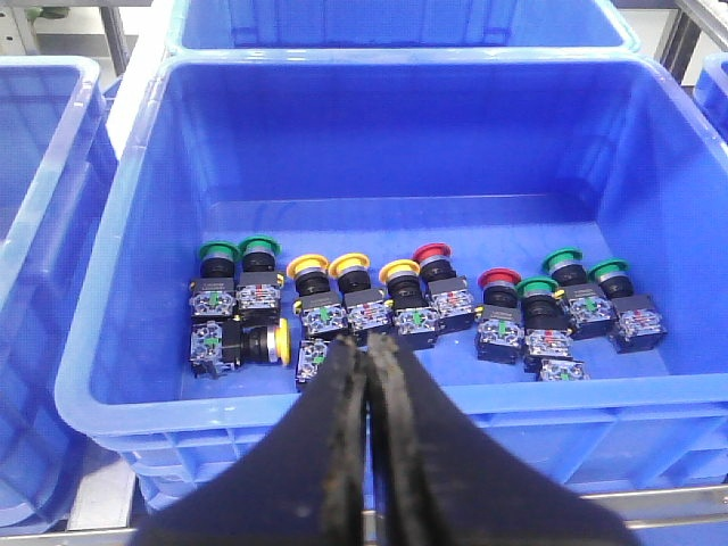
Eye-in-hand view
What's the distance to the point at (353, 282) from the camera position (inches)?
Answer:
18.8
What's the spatial distance between the point at (2, 113) and the point at (516, 97) (inches)?
Answer:
17.5
What's the camera's distance to the point at (489, 135) (inches)?
Answer:
21.1
